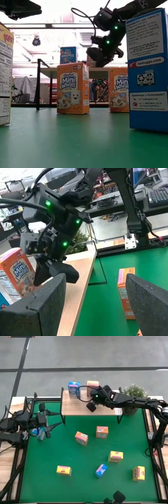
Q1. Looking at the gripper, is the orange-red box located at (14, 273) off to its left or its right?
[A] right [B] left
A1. [B]

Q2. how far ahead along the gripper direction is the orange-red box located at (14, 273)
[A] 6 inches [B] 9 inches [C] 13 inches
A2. [B]

